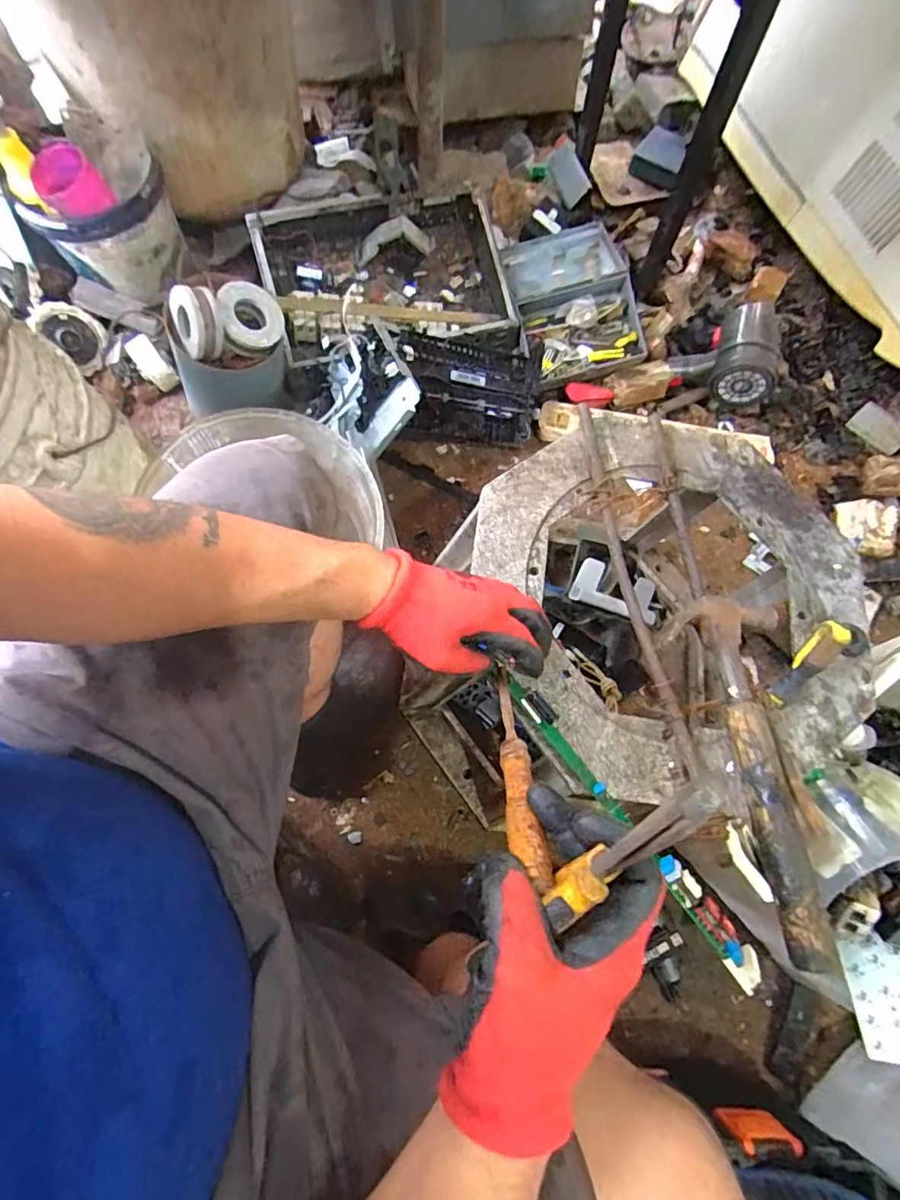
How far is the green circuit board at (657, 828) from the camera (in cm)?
43.9
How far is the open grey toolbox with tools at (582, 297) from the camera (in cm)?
100.4
